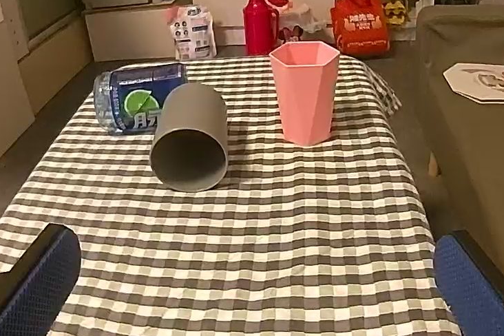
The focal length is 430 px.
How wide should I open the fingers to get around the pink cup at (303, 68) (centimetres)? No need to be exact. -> 6 cm
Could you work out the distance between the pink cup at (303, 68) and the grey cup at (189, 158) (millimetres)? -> 146 mm
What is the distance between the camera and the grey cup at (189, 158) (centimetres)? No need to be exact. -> 42 cm
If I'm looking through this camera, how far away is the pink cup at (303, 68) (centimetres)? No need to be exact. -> 39 cm
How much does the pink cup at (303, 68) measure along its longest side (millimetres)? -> 107 mm
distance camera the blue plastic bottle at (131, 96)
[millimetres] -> 462 mm
